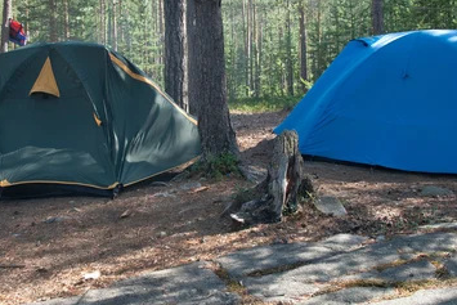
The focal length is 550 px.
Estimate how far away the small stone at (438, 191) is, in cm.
578.5
